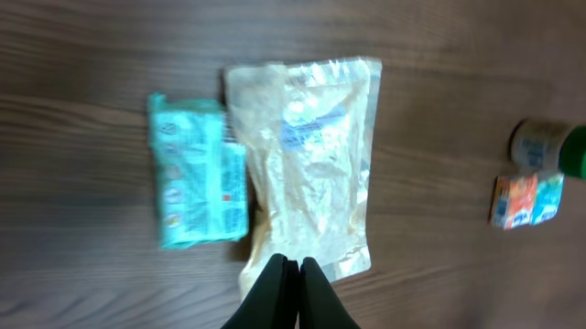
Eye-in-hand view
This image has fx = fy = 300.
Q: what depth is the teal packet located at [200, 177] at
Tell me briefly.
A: Estimated at 0.241 meters.
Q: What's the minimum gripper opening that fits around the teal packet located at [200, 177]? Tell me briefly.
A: Approximately 0.069 meters.
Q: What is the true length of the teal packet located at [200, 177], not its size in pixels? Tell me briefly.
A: Probably 0.117 meters.
